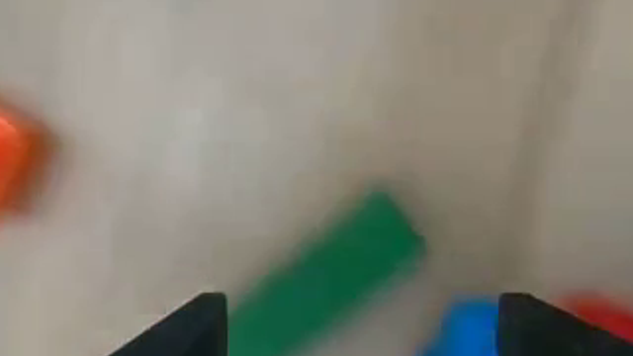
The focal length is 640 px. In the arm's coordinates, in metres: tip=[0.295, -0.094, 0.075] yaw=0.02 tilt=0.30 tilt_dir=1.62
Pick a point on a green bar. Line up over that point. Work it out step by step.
Green bar: at (343, 267)
Spot straight below the gripper: (337, 273)
Gap right in the image: about 0.001 m
Gap up in the image: about 0.002 m
Image right, in the arm's axes = (cos(yaw), sin(yaw)) = (cos(0.02), sin(0.02)) = (1.000, 0.020)
Image up, in the arm's axes = (-sin(yaw), cos(yaw)) = (-0.020, 1.000)
Move = gap right * image right + gap up * image up = 0.001 * (1.000, 0.020) + 0.002 * (-0.020, 1.000) = (0.001, 0.002) m
Target = tip + move = (0.295, -0.094) + (0.001, 0.002) = (0.296, -0.092) m
Length of the move = sqrt(0.001^2 + 0.002^2) = 0.002 m
Already lined up (within 0.02 m)? 0.002 < 0.02, so yes
